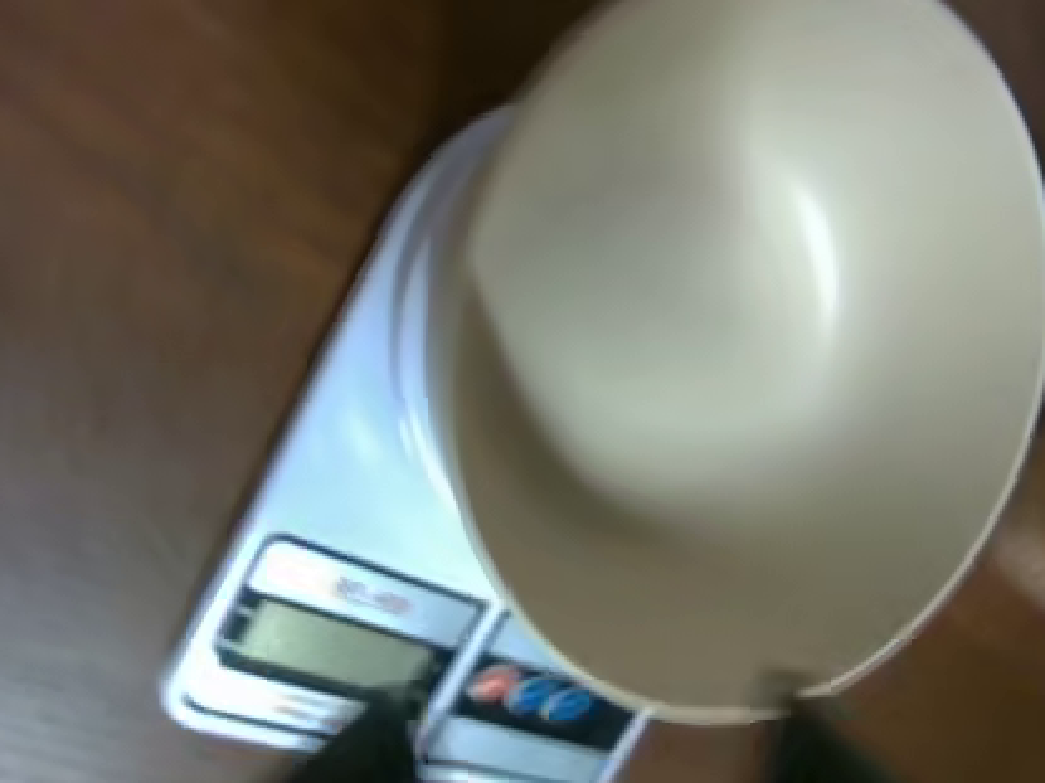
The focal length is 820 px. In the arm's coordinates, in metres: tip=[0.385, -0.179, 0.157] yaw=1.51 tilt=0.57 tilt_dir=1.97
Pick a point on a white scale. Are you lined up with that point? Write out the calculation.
White scale: at (351, 600)
Going straight down, the gripper lands at: (324, 476)
Error right in the picture ≈ 0.005 m
Error up in the picture ≈ -0.037 m
Picture right, in the arm's axes = (cos(yaw), sin(yaw)) = (cos(1.51), sin(1.51)) = (0.061, 0.998)
Picture up, in the arm's axes = (-sin(yaw), cos(yaw)) = (-0.998, 0.061)
Move = error right × picture right + error up × picture up = 0.005 × (0.061, 0.998) + (-0.037) × (-0.998, 0.061) = (0.037, 0.003) m
Goal = tip + move = (0.385, -0.179) + (0.037, 0.003) = (0.422, -0.176) m
Length of the move = √(0.037² + 0.003²) = 0.037 m
Lined up (within 0.02 m)? 0.037 ≥ 0.02, so no
